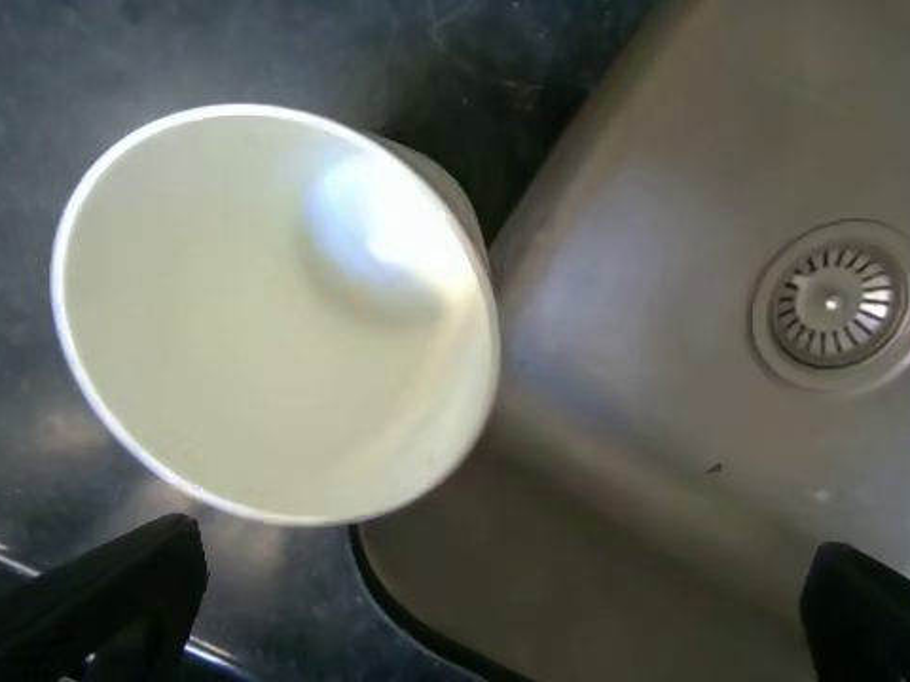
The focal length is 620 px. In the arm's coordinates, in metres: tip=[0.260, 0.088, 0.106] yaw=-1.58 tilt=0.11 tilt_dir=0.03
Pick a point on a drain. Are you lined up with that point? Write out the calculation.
Drain: pixel (850, 296)
Spot straight below the gripper: (513, 218)
Offset right in the picture ≈ 0.206 m
Offset up in the picture ≈ -0.042 m
Picture right, in the arm's axes = (cos(yaw), sin(yaw)) = (cos(-1.58), sin(-1.58)) = (-0.009, -1.000)
Picture up, in the arm's axes = (-sin(yaw), cos(yaw)) = (1.000, -0.009)
Move = offset right × picture right + offset up × picture up = 0.206 × (-0.009, -1.000) + (-0.042) × (1.000, -0.009) = (-0.044, -0.206) m
Target = tip + move = (0.260, 0.088) + (-0.044, -0.206) = (0.216, -0.118) m
Length of the move = √((-0.044)² + (-0.206)²) = 0.211 m
Lined up (within 0.02 m)? 0.211 ≥ 0.02, so no
